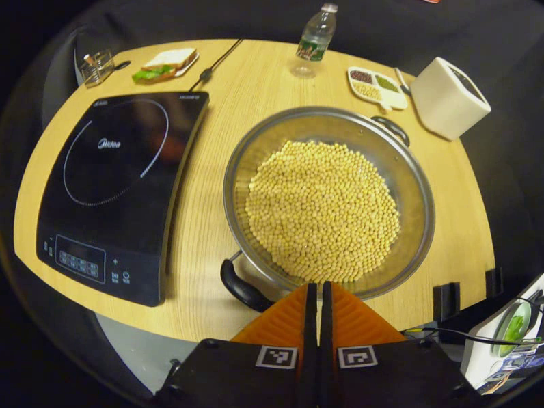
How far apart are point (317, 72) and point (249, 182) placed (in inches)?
12.24

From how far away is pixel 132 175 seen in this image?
211 millimetres

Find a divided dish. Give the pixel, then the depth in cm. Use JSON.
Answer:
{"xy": [377, 87], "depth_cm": 35.0}

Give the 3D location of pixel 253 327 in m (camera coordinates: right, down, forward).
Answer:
(-0.012, 0.069, 0.092)

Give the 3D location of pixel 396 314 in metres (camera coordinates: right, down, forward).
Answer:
(0.149, 0.166, 0.211)

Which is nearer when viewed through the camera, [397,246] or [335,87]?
[397,246]

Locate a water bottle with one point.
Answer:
(316, 37)

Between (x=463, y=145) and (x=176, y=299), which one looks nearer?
(x=176, y=299)

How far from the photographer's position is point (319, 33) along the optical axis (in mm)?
247

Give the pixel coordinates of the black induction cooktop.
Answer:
(117, 184)

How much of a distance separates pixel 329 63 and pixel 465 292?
608 millimetres

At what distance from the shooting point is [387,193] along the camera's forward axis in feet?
0.833

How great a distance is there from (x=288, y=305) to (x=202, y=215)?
16.5cm

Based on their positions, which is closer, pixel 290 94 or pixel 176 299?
pixel 176 299

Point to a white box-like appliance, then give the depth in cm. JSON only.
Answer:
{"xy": [447, 98], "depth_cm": 26.3}

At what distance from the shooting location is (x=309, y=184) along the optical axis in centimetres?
24.6

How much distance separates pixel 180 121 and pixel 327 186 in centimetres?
20.8

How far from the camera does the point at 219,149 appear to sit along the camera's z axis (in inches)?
10.58

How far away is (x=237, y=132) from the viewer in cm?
27.8

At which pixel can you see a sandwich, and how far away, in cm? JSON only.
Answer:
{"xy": [164, 62], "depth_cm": 28.8}

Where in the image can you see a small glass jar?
[98,66]

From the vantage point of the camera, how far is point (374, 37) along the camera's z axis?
1.120 feet

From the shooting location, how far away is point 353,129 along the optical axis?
0.818 feet
